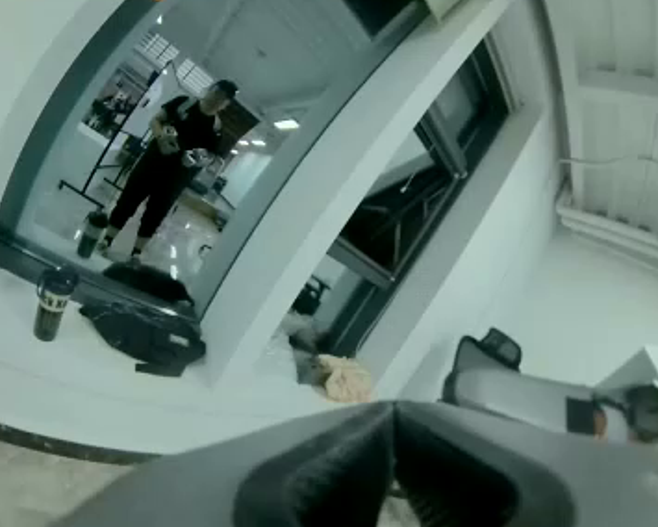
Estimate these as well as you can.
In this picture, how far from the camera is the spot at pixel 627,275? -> 1569 millimeters
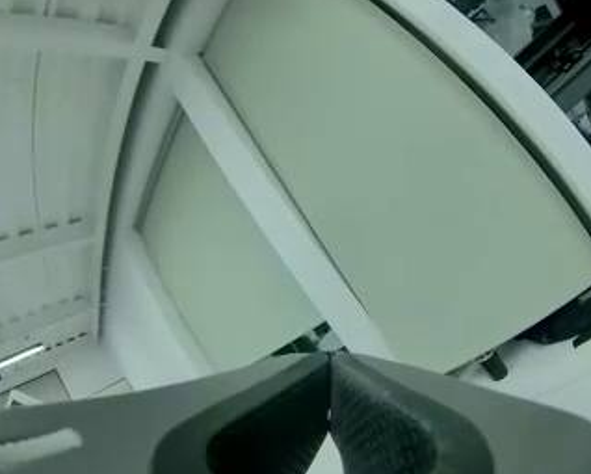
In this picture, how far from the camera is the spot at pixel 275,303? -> 1435 millimeters
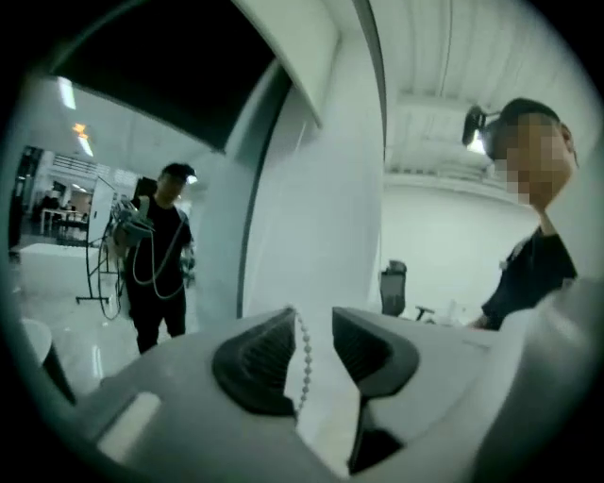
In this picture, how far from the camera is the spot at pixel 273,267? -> 361 millimeters
